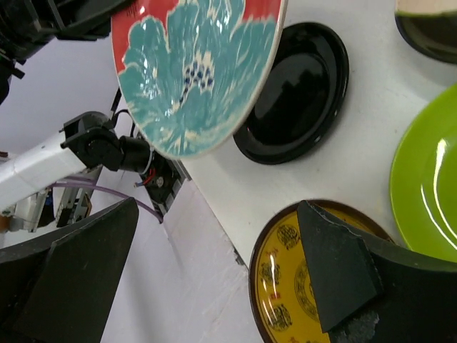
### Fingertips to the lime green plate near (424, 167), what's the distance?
The gap is 5.8 in.

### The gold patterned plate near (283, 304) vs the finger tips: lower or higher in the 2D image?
In the 2D image, the gold patterned plate near (283, 304) appears lower than the finger tips.

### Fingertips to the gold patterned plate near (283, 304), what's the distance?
The gap is 6.5 in.

